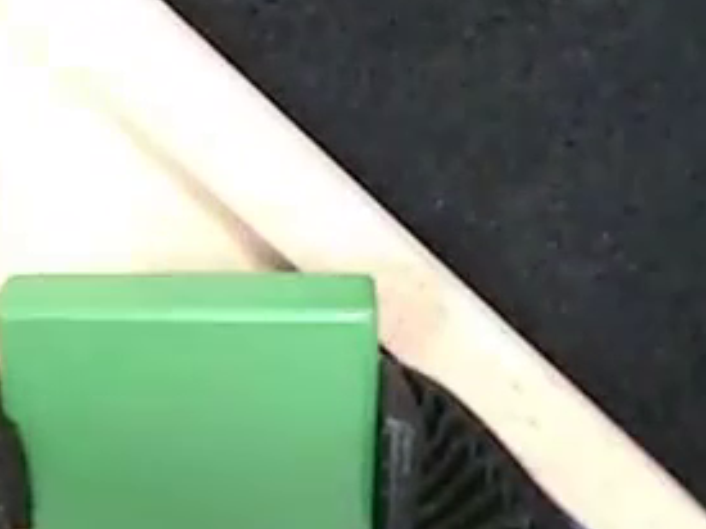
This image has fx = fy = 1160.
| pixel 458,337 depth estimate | 13 centimetres |
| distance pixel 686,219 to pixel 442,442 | 4 centimetres |
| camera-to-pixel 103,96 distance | 12 centimetres |
